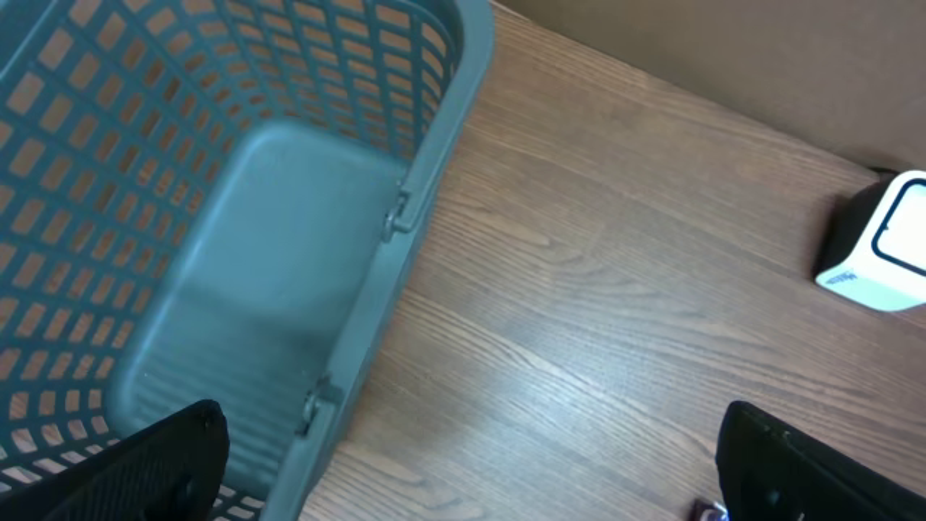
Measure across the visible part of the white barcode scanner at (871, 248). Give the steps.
Real size ≈ 12.9 cm
Edges: (871, 187), (871, 307)
Size in pixels = 307 - 187 = 120 px
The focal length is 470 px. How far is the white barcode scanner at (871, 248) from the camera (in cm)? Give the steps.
Depth = focal length × real size / size in pixels = 470 × 12.9 / 120 = 50.5 cm
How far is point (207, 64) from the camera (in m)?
0.416
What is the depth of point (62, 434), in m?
0.394
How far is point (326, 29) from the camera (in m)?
0.346
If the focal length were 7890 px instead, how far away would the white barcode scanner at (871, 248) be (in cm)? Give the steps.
Depth = focal length × real size / size in pixels = 7890 × 12.9 / 120 = 848.2 cm
